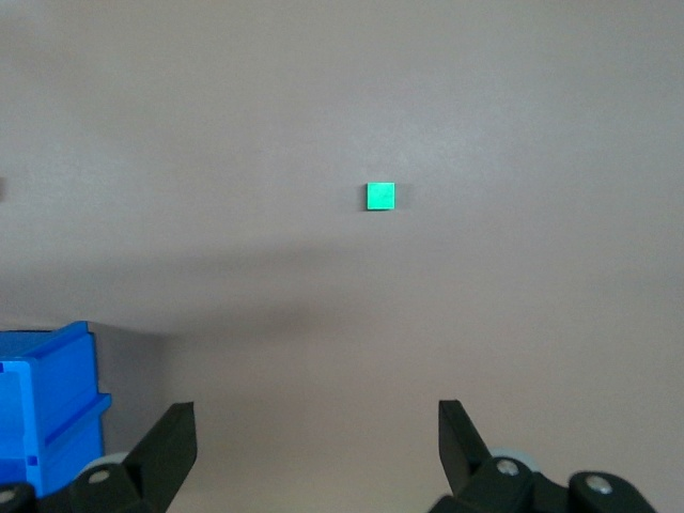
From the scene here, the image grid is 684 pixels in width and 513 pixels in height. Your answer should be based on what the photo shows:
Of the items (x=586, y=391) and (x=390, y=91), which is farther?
(x=586, y=391)

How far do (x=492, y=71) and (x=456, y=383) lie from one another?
442 millimetres

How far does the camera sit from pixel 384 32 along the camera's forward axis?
543mm

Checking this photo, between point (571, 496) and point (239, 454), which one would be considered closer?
point (571, 496)

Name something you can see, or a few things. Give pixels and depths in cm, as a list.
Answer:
- green cube [379, 198]: 54.9 cm

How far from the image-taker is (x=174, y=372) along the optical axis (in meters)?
0.62

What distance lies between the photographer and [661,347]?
60.1 cm

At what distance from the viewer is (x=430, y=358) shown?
2.004ft

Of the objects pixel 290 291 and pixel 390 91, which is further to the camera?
pixel 290 291

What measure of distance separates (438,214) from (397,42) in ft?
0.77

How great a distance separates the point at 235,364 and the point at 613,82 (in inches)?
25.94

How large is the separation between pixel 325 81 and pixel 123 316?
448 mm

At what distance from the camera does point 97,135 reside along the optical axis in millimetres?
571

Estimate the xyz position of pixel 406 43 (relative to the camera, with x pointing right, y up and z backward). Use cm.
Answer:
(8.2, 28.5, -54.4)

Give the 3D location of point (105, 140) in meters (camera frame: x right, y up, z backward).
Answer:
(-0.334, 0.164, -0.572)

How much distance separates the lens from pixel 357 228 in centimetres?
58.4

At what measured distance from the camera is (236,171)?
1.888 ft

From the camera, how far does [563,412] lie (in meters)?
0.62
